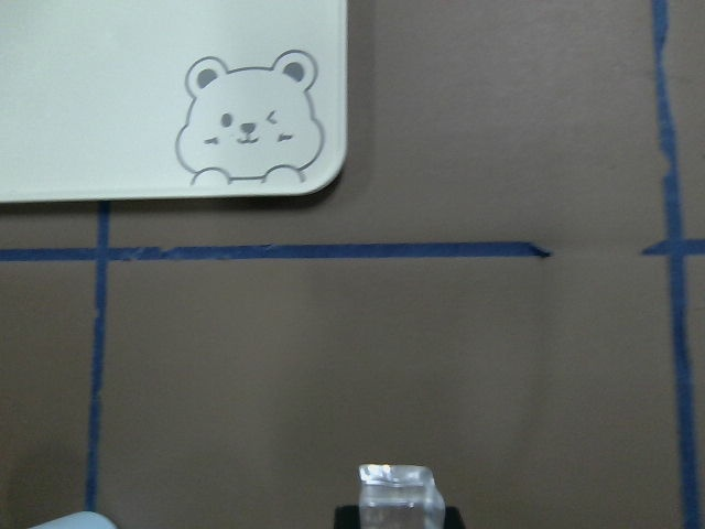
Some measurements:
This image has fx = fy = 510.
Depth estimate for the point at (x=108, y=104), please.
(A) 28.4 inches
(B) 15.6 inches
(B)
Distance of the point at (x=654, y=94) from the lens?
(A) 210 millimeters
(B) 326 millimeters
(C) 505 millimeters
(B)
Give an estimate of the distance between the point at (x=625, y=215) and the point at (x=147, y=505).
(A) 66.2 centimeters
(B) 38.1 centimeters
(B)
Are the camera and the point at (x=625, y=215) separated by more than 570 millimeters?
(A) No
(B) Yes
(A)
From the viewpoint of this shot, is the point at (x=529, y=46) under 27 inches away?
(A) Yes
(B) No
(A)
